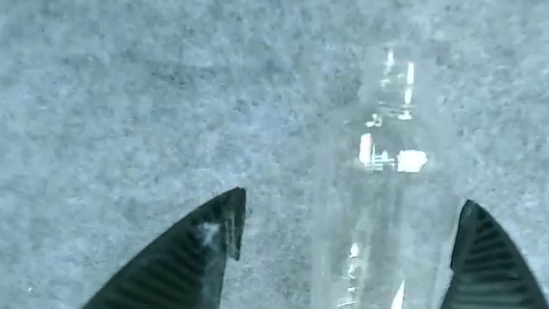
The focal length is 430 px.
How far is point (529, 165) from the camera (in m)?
0.145
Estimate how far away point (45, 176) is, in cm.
15.5
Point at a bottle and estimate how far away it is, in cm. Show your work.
Position in the image: (386, 205)
Endpoints: (314, 198), (461, 200)
Size in pixels = √((461 - 314)² + (200 - 198)²) = 147 px
Real size ≈ 5.1 cm
Distance from the camera = focal length × real size / size in pixels = 430 × 5.1 / 147 = 14.9 cm
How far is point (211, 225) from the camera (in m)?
0.103
